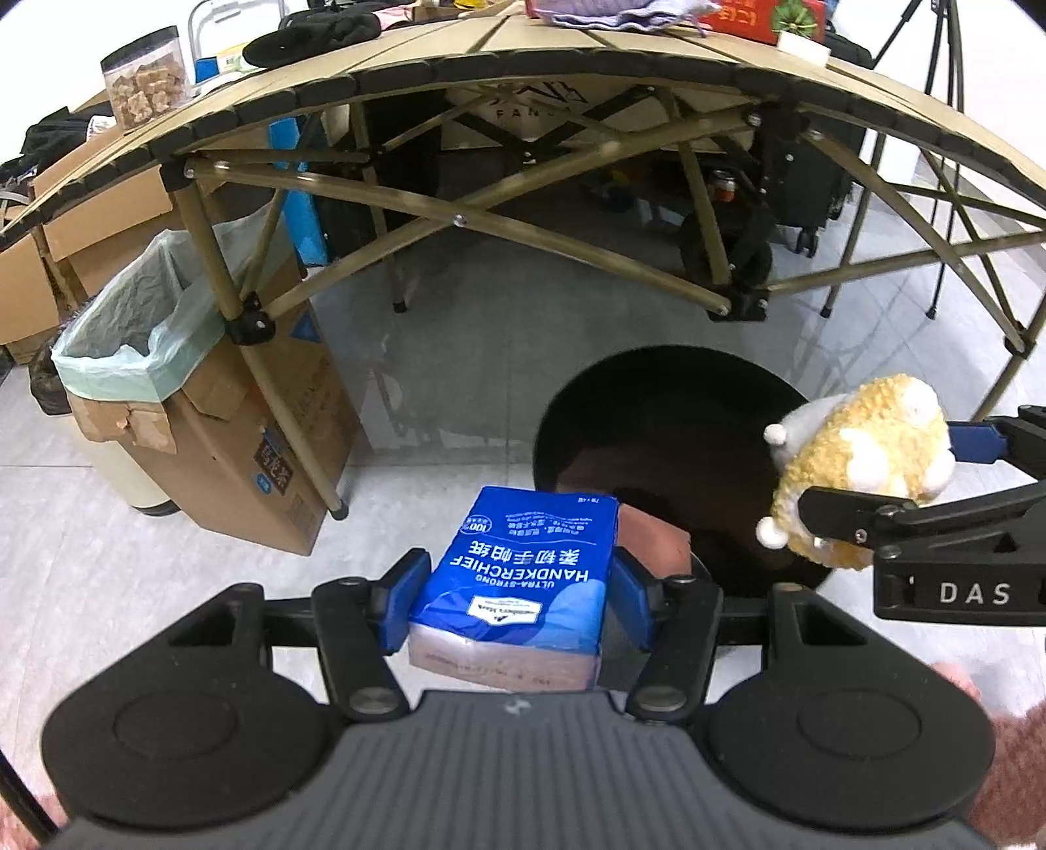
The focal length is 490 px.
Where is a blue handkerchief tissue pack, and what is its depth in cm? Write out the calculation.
Position in the image: (523, 569)
Endpoints: (428, 576), (607, 599)
Size in the image = sqrt((607 - 428)**2 + (599 - 576)**2) = 180 px
Actual size ~ 5.0 cm
Distance = focal length * actual size / size in the image = 490 * 5.0 / 180 = 13.6 cm
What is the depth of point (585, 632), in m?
0.113
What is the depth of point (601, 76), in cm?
15.7
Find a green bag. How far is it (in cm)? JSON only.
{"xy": [163, 364], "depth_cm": 30.7}
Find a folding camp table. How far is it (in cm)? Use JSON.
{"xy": [588, 71], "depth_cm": 15.5}
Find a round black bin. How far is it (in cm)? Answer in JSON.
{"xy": [680, 379], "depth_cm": 38.4}
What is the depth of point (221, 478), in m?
0.433
